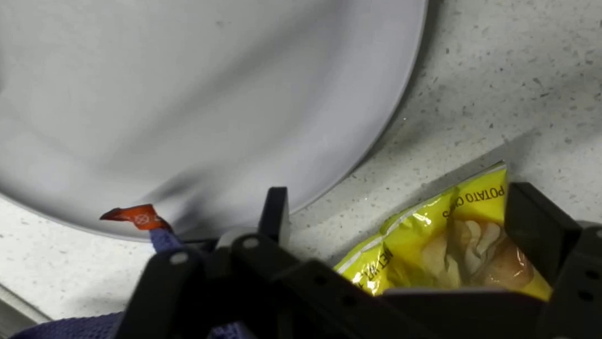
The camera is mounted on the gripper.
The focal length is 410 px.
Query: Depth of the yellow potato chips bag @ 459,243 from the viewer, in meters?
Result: Roughly 0.217 m.
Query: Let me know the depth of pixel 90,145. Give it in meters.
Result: Roughly 0.225 m.
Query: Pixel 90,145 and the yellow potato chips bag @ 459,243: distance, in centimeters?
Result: Roughly 20.7 cm.
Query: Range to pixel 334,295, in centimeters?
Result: Roughly 8.5 cm.
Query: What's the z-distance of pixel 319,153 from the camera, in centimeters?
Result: Roughly 21.2 cm.
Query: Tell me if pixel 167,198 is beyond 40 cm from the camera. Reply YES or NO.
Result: NO.
